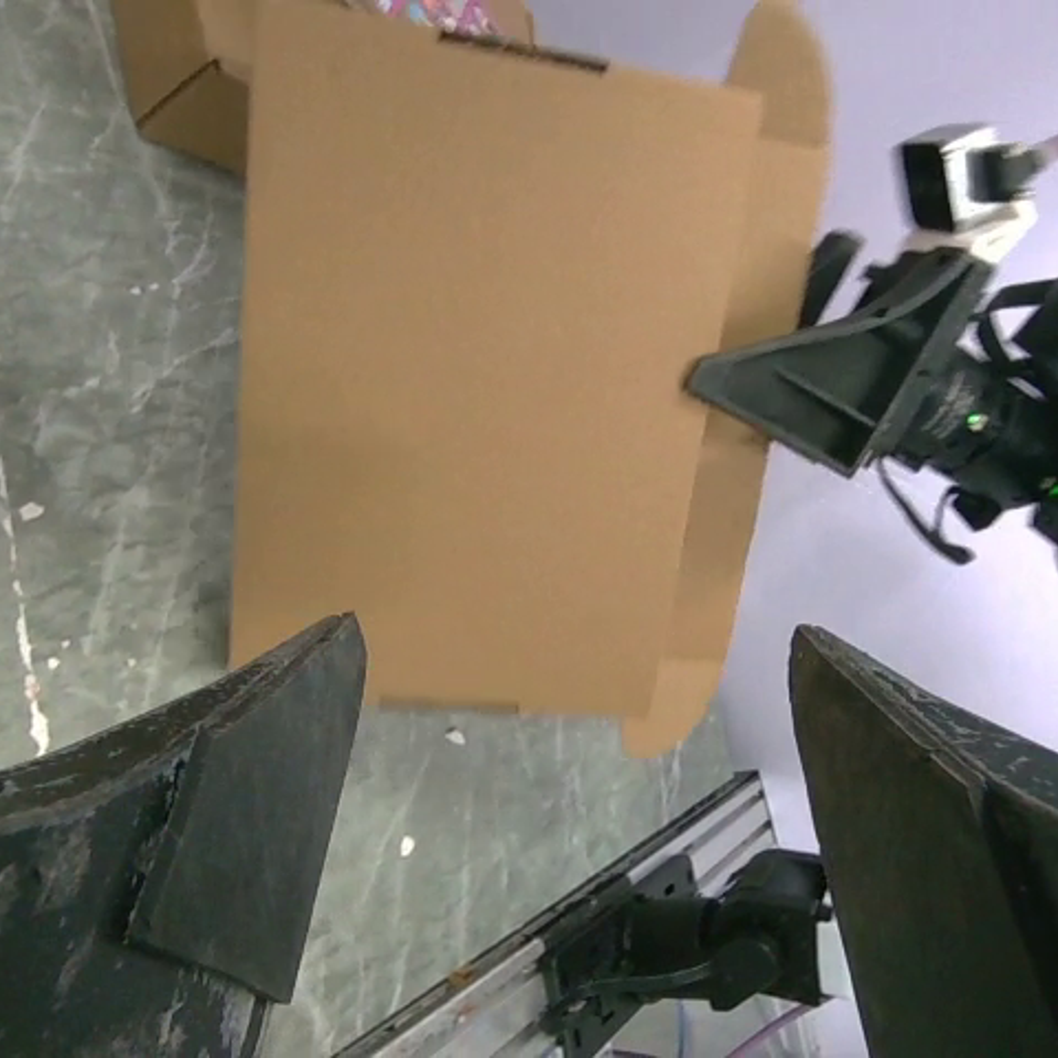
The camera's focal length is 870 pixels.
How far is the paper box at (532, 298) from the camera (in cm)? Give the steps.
Actual span ≈ 25.8 cm
Edge pixels: (516, 710), (543, 51)
Span in pixels = √((543 − 516)² + (710 − 51)²) = 660 px
Depth = focal length × actual span ÷ span in pixels = 870 × 25.8 ÷ 660 = 34.0 cm
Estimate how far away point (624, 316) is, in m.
0.335
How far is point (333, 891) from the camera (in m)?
0.407
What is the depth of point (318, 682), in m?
0.126
